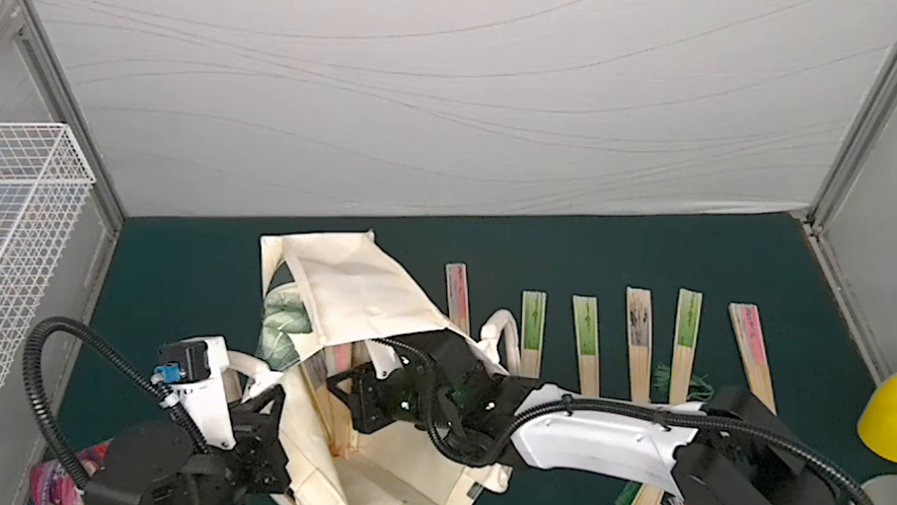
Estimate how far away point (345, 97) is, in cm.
108.4
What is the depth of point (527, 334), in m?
1.085
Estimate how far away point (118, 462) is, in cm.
49.7
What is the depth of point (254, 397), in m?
0.653
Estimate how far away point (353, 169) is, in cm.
121.7
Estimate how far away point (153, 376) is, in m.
0.565
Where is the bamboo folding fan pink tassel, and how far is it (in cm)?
(637, 302), 112.5 cm
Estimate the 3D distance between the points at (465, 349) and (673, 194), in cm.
67.1
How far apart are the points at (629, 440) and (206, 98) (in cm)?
80.5
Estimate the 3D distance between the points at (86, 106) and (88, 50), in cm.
9.7
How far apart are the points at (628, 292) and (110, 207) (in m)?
0.844
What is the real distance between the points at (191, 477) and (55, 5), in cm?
75.5
